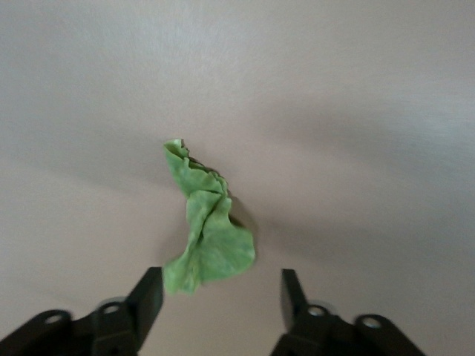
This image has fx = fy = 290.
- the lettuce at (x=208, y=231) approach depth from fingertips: 10.9 centimeters
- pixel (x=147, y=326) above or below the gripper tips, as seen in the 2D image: below
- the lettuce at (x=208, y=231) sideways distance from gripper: left by 1.9 centimeters
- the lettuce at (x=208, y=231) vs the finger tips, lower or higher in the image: higher
